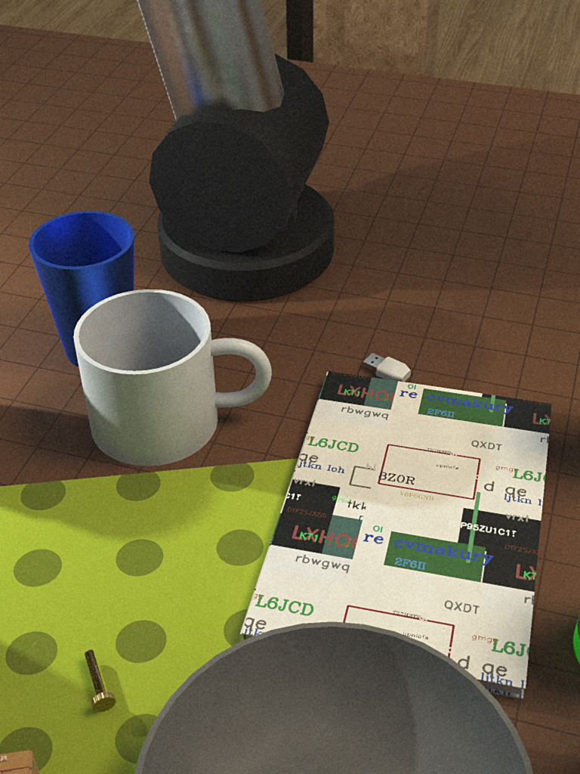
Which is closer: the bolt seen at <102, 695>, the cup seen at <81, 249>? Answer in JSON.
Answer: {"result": "bolt"}
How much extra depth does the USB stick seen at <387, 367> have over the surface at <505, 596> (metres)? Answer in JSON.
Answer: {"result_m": 0.148}
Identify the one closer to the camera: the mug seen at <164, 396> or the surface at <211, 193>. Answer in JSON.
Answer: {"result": "mug seen at <164, 396>"}
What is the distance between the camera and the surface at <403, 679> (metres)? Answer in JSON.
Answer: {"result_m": 0.536}
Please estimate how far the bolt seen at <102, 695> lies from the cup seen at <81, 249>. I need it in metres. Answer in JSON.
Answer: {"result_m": 0.327}
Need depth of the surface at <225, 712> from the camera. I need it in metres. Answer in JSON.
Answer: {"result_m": 0.528}
